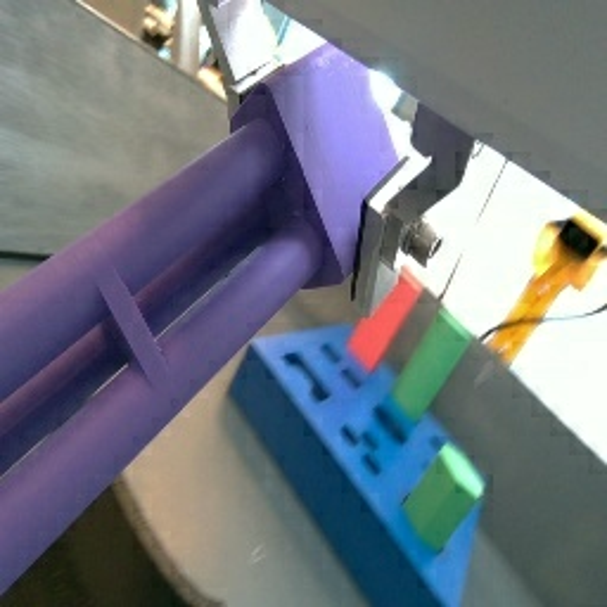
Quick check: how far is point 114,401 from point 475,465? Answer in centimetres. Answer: Roughly 50.3 centimetres
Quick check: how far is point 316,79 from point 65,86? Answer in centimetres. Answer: Roughly 35.7 centimetres
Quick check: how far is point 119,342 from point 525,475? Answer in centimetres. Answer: Roughly 51.4 centimetres
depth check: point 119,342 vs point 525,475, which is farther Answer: Point 525,475
